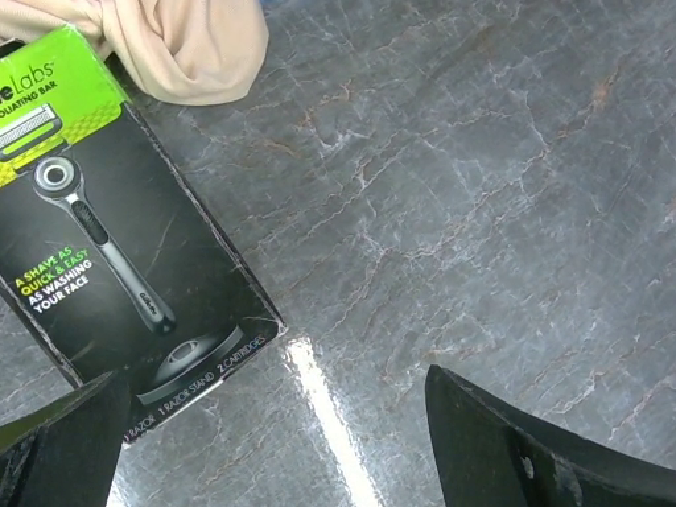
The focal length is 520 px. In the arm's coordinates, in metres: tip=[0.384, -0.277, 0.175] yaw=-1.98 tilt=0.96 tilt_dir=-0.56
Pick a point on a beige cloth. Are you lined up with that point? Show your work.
Beige cloth: at (190, 52)
Where the gripper would land if it went straight down: (233, 371)
Offset right in the image ≈ -0.021 m
Offset up in the image ≈ 0.167 m
Image right, in the arm's axes = (cos(yaw), sin(yaw)) = (cos(-1.98), sin(-1.98)) = (-0.398, -0.917)
Image up, in the arm's axes = (-sin(yaw), cos(yaw)) = (0.917, -0.398)
Move = offset right × image right + offset up × image up = -0.021 × (-0.398, -0.917) + 0.167 × (0.917, -0.398) = (0.161, -0.047) m
Target = tip + move = (0.384, -0.277) + (0.161, -0.047) = (0.545, -0.324) m
Length of the move = √(0.161² + (-0.047)²) = 0.168 m
Lined up (within 0.02 m)? 0.168 ≥ 0.02, so no
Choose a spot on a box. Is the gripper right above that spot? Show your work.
Box: at (34, 155)
Where the gripper would land if it went straight down: (233, 371)
Offset right in the image ≈ -0.093 m
Offset up in the image ≈ 0.101 m
Image right, in the arm's axes = (cos(yaw), sin(yaw)) = (cos(-1.98), sin(-1.98)) = (-0.398, -0.917)
Image up, in the arm's axes = (-sin(yaw), cos(yaw)) = (0.917, -0.398)
Move = offset right × image right + offset up × image up = -0.093 × (-0.398, -0.917) + 0.101 × (0.917, -0.398) = (0.130, 0.045) m
Target = tip + move = (0.384, -0.277) + (0.130, 0.045) = (0.514, -0.232) m
Length of the move = √(0.130² + 0.045²) = 0.138 m
Lined up (within 0.02 m)? 0.138 ≥ 0.02, so no
